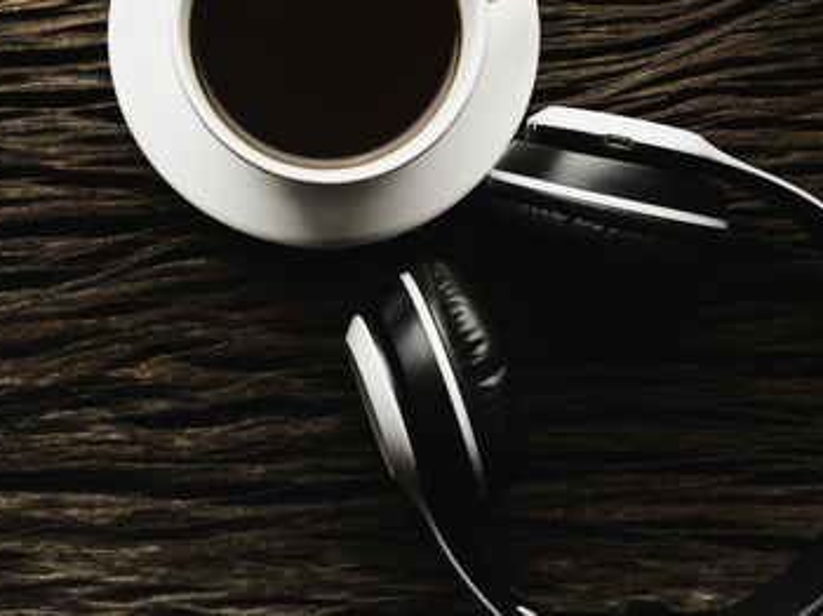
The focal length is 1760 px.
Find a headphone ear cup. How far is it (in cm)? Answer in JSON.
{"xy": [452, 386], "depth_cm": 59.3}
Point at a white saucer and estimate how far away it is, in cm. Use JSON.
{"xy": [241, 177], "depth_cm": 59.2}
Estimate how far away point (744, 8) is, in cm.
64.7
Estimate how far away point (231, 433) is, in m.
0.651
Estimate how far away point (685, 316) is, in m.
0.649
